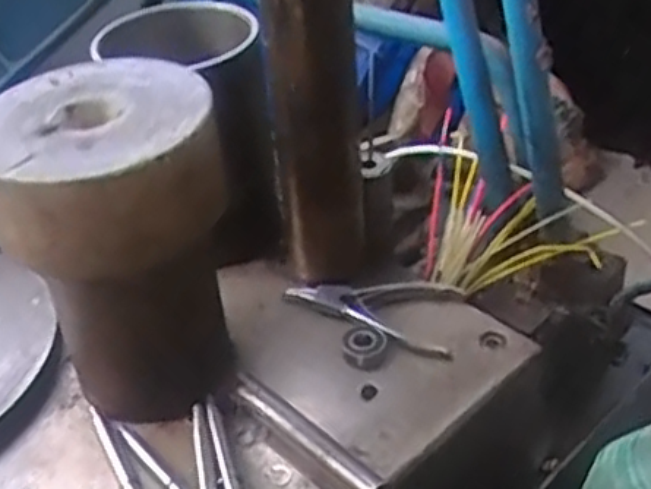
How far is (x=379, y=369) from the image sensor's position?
0.646m

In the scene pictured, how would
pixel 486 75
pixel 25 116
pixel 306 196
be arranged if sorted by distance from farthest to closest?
pixel 486 75, pixel 306 196, pixel 25 116

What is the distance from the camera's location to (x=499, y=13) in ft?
2.482

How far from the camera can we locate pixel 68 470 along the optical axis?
594 mm

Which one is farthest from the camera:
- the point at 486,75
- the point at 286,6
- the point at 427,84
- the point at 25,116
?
the point at 427,84

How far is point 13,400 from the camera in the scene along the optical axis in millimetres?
628

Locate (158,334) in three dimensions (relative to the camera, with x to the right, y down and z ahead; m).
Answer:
(-0.108, 0.059, 0.581)

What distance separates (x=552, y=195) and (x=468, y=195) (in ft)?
0.256

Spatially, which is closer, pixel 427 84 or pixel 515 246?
pixel 515 246

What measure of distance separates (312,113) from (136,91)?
145 mm

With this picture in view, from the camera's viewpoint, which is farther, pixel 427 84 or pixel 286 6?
pixel 427 84

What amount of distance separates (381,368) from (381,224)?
0.491 feet

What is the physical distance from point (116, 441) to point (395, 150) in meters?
0.424

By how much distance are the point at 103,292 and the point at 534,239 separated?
41.8cm

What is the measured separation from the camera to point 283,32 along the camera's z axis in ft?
2.000

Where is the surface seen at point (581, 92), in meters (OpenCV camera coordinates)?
(0.508, -0.301, 1.812)

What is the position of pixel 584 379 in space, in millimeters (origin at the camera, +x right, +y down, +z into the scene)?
(238, 125, 840)

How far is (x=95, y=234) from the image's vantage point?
49.3cm

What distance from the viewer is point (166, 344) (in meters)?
0.587

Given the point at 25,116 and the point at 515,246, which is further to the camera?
the point at 515,246

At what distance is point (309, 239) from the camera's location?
719 mm

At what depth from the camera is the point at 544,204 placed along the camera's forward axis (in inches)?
31.47
